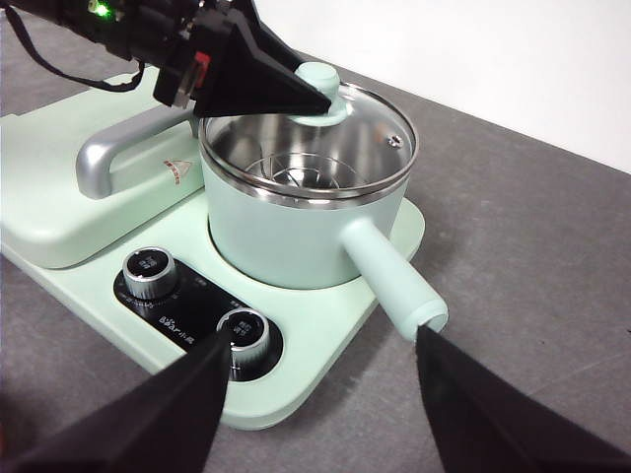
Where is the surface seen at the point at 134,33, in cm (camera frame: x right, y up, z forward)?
(-10.8, 11.6, 25.6)

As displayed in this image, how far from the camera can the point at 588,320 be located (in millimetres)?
409

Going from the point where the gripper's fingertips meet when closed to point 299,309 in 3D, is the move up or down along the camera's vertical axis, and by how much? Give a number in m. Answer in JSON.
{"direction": "down", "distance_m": 0.024}

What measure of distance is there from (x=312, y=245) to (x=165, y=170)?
14.9 centimetres

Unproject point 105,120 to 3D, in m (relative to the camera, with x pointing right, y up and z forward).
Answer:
(-0.196, 0.104, 0.404)

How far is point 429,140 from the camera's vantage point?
2.016 ft

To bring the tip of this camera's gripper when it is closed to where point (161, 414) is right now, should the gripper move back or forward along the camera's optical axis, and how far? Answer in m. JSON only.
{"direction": "back", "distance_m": 0.043}

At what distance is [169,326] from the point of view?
295 mm

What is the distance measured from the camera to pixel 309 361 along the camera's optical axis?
29.1 centimetres

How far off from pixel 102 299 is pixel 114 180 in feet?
0.301

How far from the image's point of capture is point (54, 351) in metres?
0.334

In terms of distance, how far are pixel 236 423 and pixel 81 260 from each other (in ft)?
0.541

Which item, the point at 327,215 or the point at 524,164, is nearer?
the point at 327,215

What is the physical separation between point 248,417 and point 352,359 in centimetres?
11.6

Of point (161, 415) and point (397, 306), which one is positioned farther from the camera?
point (397, 306)

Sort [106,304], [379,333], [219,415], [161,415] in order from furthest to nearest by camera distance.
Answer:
[379,333]
[106,304]
[219,415]
[161,415]

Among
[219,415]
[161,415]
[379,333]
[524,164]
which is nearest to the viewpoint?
[161,415]

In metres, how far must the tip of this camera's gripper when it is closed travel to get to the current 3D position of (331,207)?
0.162

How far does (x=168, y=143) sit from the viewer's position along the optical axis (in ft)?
1.237

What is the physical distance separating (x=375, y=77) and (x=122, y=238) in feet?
1.754

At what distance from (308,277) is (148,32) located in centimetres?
18.4

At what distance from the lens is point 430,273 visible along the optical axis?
43.3 centimetres

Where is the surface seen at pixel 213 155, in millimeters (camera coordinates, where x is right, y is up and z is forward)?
(-72, 53, 292)

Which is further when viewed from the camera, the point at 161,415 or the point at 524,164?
the point at 524,164

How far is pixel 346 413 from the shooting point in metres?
0.325

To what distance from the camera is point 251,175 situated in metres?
0.276

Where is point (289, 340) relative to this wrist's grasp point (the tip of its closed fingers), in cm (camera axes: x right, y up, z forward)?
(-2.4, -4.2, 17.7)
